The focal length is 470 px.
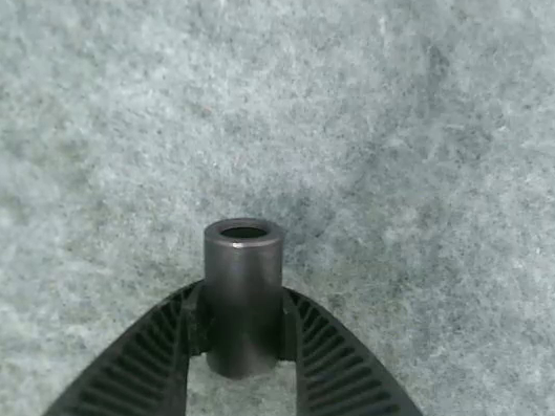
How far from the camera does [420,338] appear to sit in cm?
14.5

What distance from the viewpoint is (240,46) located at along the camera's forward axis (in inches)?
5.53

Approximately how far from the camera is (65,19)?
5.18 inches

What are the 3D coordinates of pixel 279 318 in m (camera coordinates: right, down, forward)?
(0.001, 0.028, 0.118)

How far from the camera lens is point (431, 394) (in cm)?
14.4

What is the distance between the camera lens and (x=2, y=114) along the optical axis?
0.127 meters

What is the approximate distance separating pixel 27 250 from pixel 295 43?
9.6cm

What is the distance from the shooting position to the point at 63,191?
129mm

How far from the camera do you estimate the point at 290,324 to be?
11.3 cm

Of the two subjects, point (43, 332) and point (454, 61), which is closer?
point (43, 332)

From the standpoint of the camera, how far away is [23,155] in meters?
0.128

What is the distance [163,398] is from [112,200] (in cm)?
6.2

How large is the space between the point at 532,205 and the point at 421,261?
0.043 m

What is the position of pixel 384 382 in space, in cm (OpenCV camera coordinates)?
(2.1, 3.4, 9.0)

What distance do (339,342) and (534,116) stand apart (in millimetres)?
106

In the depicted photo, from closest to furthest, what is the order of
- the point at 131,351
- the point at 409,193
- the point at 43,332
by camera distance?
the point at 131,351 < the point at 43,332 < the point at 409,193

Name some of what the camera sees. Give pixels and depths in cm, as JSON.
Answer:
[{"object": "upright sleeve", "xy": [242, 270], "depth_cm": 10.8}]
